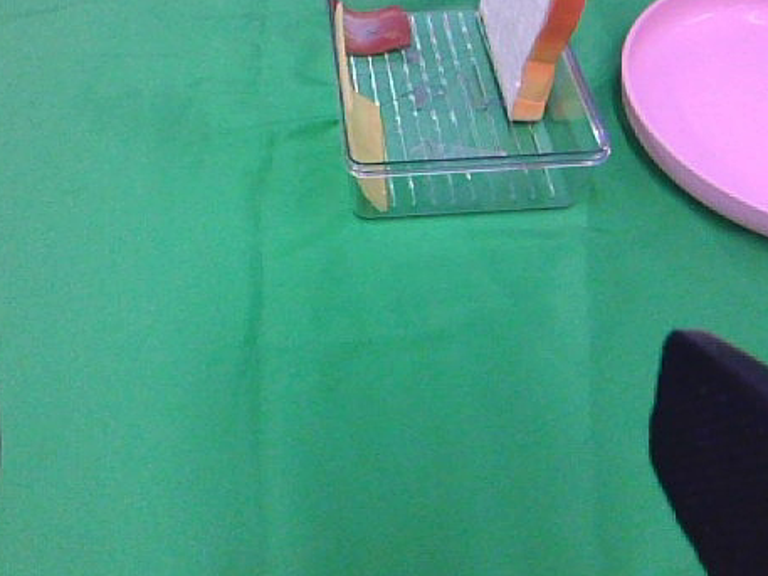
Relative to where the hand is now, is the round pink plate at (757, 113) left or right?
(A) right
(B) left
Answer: (A) right
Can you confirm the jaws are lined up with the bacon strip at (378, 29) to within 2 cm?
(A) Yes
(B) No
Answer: (B) No
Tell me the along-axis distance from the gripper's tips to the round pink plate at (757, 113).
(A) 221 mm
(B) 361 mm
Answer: (B) 361 mm
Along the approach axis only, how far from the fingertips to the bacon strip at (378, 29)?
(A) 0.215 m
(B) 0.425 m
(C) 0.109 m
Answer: (B) 0.425 m
